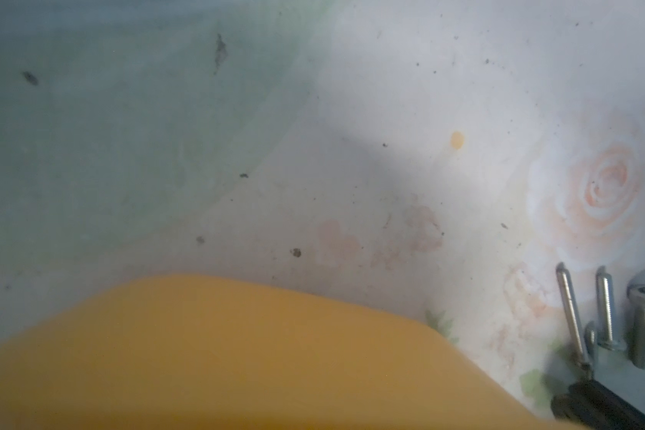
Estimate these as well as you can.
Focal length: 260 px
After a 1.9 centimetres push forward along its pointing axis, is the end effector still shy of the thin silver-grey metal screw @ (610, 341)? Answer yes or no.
yes
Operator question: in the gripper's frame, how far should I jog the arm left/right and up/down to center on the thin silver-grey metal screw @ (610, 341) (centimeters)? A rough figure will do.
right: 13 centimetres, down: 3 centimetres
